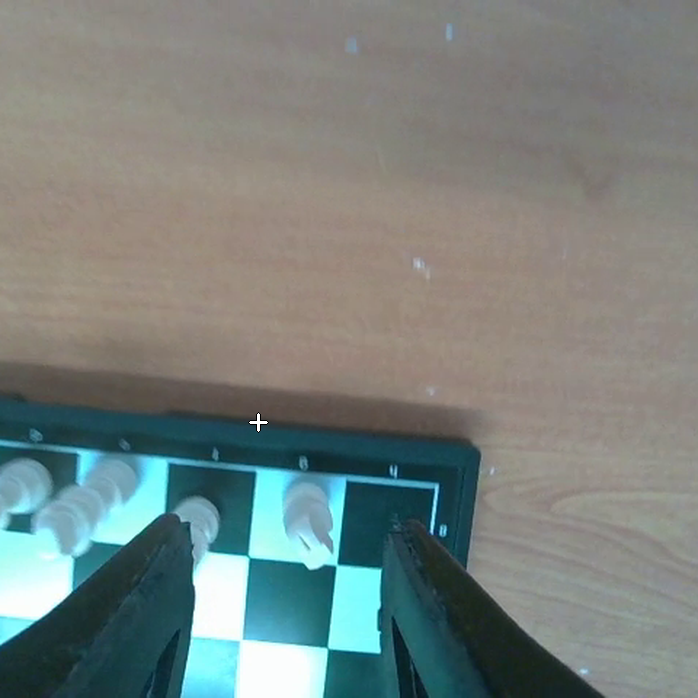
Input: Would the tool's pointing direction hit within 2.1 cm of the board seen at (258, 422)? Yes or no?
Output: no
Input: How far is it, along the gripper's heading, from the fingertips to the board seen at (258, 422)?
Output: about 11.0 cm
